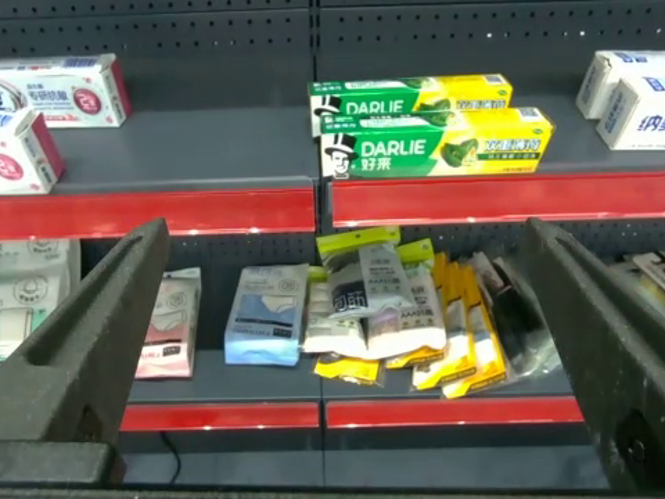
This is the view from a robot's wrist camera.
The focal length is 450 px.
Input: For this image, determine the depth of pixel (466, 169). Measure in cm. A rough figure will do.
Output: 40
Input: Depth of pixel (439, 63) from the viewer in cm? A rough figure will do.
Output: 60
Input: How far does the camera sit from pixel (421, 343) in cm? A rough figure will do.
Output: 70
